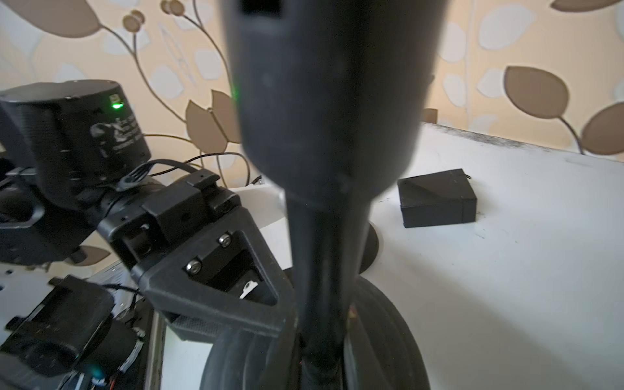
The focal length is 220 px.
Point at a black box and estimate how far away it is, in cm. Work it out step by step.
Position in the image: (438, 198)
Edge pixels: (434, 173), (442, 224)
Size in the image = √((442 − 434)² + (224 − 173)²) = 52 px
Actual size ≈ 7.8 cm
Distance from the camera = focal length × actual size ÷ size in the image = 220 × 7.8 ÷ 52 = 33.0 cm
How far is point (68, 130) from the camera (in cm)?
14.6
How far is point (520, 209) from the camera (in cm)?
31.6
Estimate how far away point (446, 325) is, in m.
0.25
